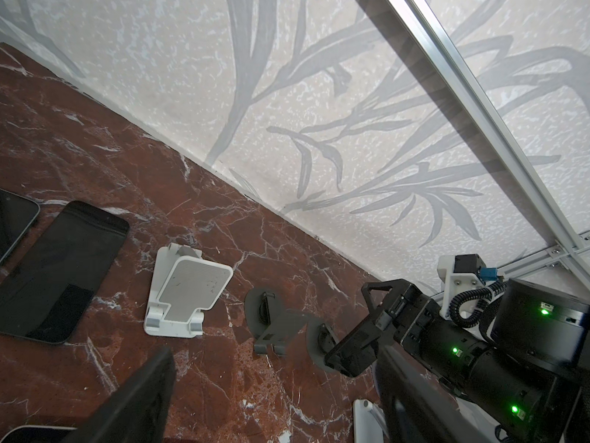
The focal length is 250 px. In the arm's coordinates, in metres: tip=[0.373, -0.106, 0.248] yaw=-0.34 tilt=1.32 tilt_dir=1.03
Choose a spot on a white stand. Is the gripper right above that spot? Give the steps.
White stand: at (189, 280)
Where the gripper would land: (111, 437)
Offset right in the image ≈ 0.009 m
Offset up in the image ≈ 0.118 m
Image right, in the arm's axes = (cos(yaw), sin(yaw)) = (cos(-0.34), sin(-0.34)) = (0.943, -0.333)
Image up, in the arm's axes = (-sin(yaw), cos(yaw)) = (0.333, 0.943)
Move = offset right × image right + offset up × image up = 0.009 × (0.943, -0.333) + 0.118 × (0.333, 0.943) = (0.048, 0.108) m
Goal = tip + move = (0.373, -0.106) + (0.048, 0.108) = (0.421, 0.002) m
Length of the move = √(0.048² + 0.108²) = 0.118 m
Lined up (within 0.02 m)? 0.118 ≥ 0.02, so no
